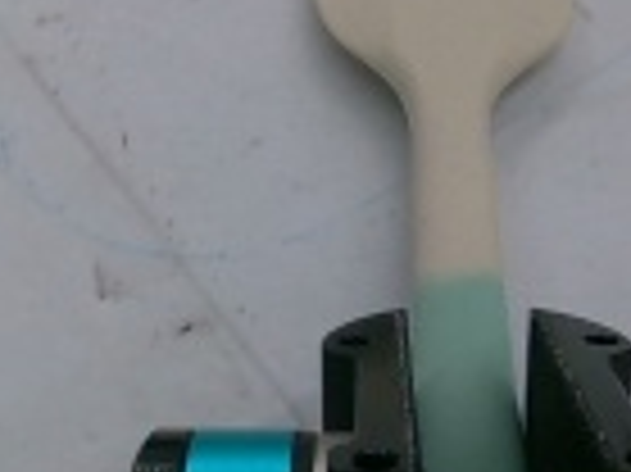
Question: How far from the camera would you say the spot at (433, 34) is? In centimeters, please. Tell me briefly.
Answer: Measured from the camera, the spot at (433, 34) is 14.8 centimeters away.

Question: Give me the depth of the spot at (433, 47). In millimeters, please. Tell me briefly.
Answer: From the viewpoint of this photo, the spot at (433, 47) is 146 millimeters away.

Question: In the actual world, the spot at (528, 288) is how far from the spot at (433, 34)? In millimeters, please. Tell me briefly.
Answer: The spot at (528, 288) and the spot at (433, 34) are 44 millimeters apart.

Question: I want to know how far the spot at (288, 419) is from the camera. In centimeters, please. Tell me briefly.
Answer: From where the picture was taken, the spot at (288, 419) is about 12.2 centimeters away.

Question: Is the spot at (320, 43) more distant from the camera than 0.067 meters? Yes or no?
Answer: yes

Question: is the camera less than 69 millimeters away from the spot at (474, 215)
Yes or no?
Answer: no

